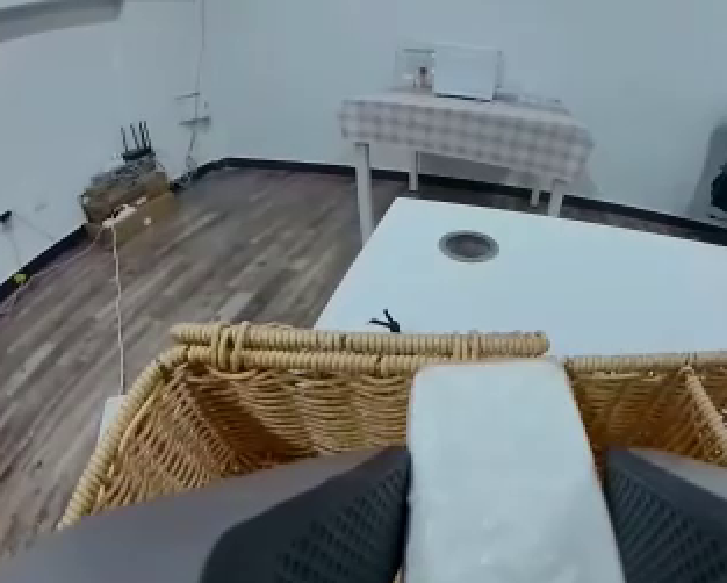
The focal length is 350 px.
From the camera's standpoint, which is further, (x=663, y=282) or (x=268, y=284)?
(x=268, y=284)

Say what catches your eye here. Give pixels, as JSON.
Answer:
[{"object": "white tissue pack", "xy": [505, 514]}]

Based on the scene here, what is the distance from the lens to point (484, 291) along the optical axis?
0.311 m

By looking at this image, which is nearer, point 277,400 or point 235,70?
point 277,400

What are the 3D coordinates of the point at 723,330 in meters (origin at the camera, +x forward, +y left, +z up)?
(0.218, -0.342, -0.044)

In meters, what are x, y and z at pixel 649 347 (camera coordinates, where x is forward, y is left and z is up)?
(0.226, -0.236, -0.052)

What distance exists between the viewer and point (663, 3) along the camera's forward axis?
119.1 centimetres

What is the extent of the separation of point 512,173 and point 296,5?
6.460 feet

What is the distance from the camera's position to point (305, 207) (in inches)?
92.19

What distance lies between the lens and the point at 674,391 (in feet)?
0.379

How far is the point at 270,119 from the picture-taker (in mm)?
2753

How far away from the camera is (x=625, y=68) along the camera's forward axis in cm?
151.5

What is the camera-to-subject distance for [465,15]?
5.906ft

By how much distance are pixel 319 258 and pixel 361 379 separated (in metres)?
1.727

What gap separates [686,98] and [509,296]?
8.187 feet

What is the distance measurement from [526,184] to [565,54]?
94.0 centimetres

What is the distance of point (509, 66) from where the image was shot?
1851 mm

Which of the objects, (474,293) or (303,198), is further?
(303,198)
